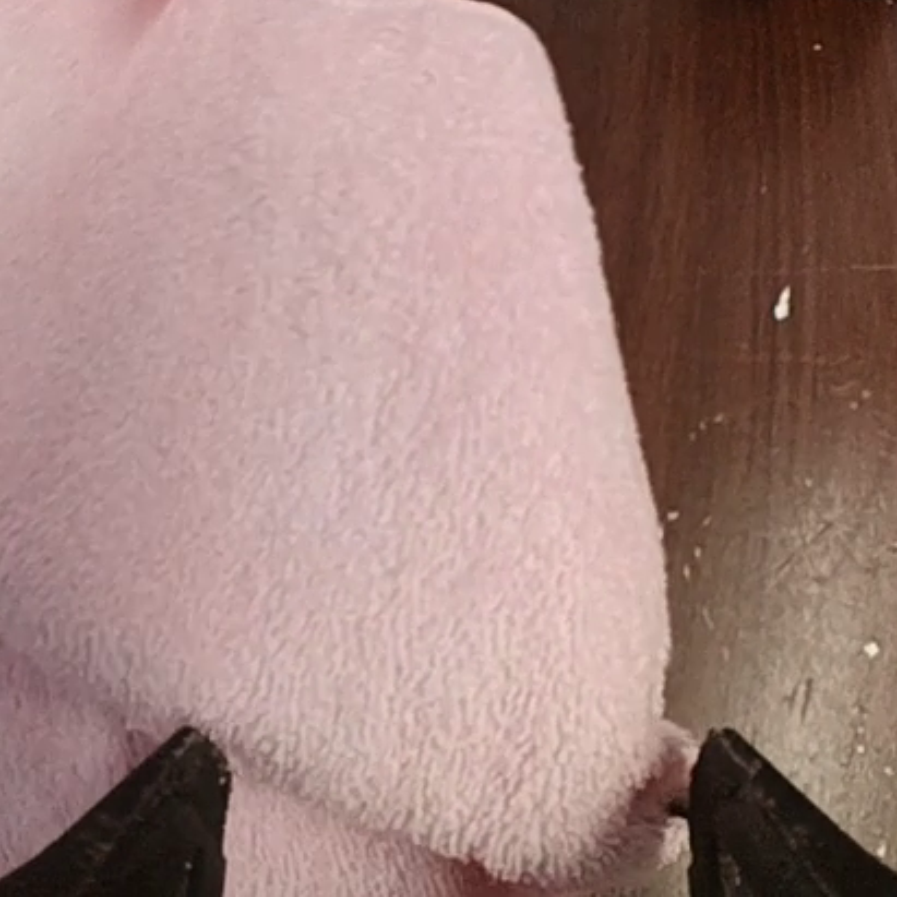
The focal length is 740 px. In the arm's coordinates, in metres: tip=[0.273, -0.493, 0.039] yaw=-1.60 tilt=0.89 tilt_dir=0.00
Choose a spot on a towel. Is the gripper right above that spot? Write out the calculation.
Towel: at (173, 317)
Spot straight below the gripper: (453, 776)
Offset right in the image ≈ -0.049 m
Offset up in the image ≈ 0.072 m
Image right, in the arm's axes = (cos(yaw), sin(yaw)) = (cos(-1.60), sin(-1.60)) = (-0.029, -1.000)
Image up, in the arm's axes = (-sin(yaw), cos(yaw)) = (1.000, -0.029)
Move = offset right × image right + offset up × image up = -0.049 × (-0.029, -1.000) + 0.072 × (1.000, -0.029) = (0.073, 0.047) m
Target = tip + move = (0.273, -0.493) + (0.073, 0.047) = (0.346, -0.446) m
Length of the move = √(0.073² + 0.047²) = 0.087 m
Lined up (within 0.02 m)? 0.087 ≥ 0.02, so no
